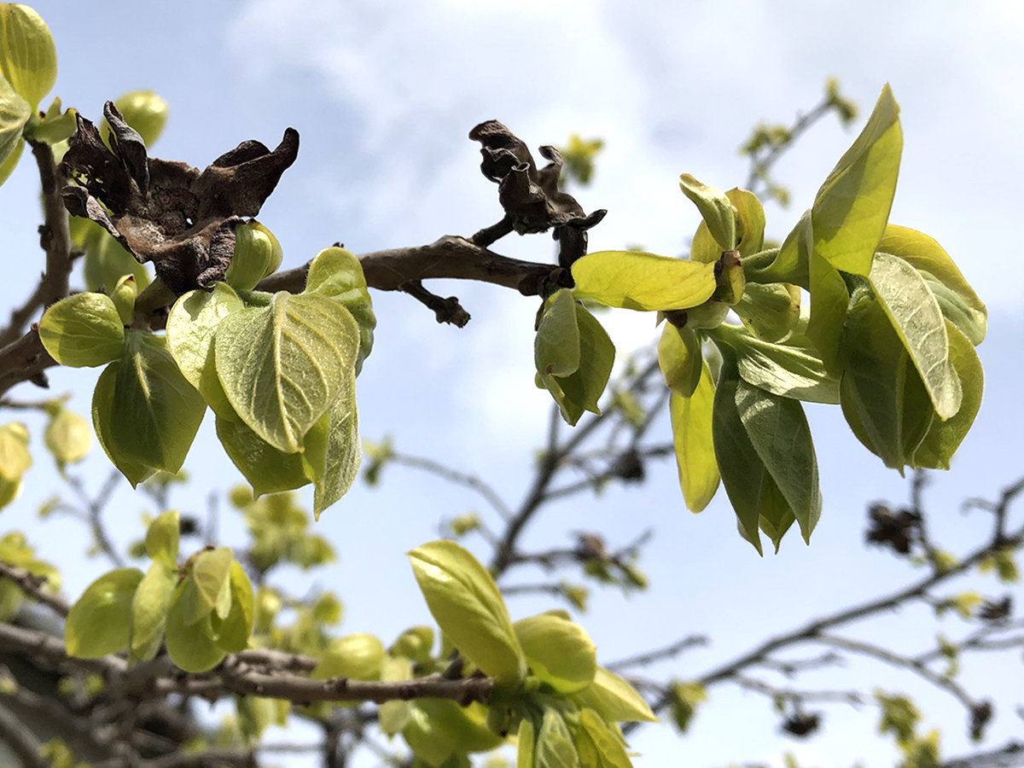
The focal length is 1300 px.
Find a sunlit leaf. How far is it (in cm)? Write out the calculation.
Pixel: (860, 193)
Edges: (835, 268), (887, 84)
Size in pixels = √((887 − 835)² + (268 − 84)²) = 191 px
Actual size ≈ 3.3 cm
Depth = focal length × actual size / size in pixels = 1300 × 3.3 / 191 = 22.5 cm
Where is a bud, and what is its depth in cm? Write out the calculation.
Pixel: (252, 256)
Edges: (240, 290), (262, 225)
Size in pixels = √((262 − 240)² + (290 − 225)²) = 69 px
Actual size ≈ 1.3 cm
Depth = focal length × actual size / size in pixels = 1300 × 1.3 / 69 = 24.5 cm
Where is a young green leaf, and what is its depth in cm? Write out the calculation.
Pixel: (736, 455)
Edges: (724, 354), (759, 553)
Size in pixels = √((759 − 724)² + (553 − 354)²) = 202 px
Actual size ≈ 3.8 cm
Depth = focal length × actual size / size in pixels = 1300 × 3.8 / 202 = 24.5 cm
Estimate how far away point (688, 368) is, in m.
0.260
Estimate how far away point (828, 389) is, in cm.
25.2
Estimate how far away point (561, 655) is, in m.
0.324
